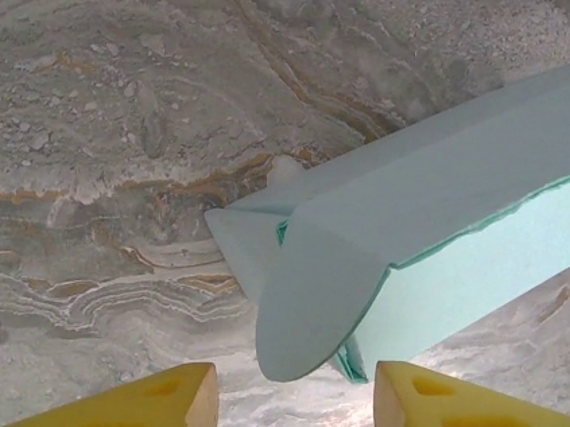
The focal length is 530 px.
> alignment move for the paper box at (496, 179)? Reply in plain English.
Roughly 42 millimeters to the right and 27 millimeters up.
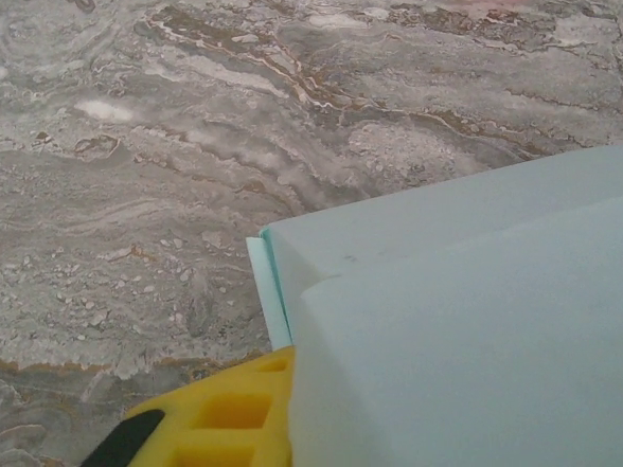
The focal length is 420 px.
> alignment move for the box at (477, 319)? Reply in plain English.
Roughly 23 millimeters to the right and 29 millimeters up.
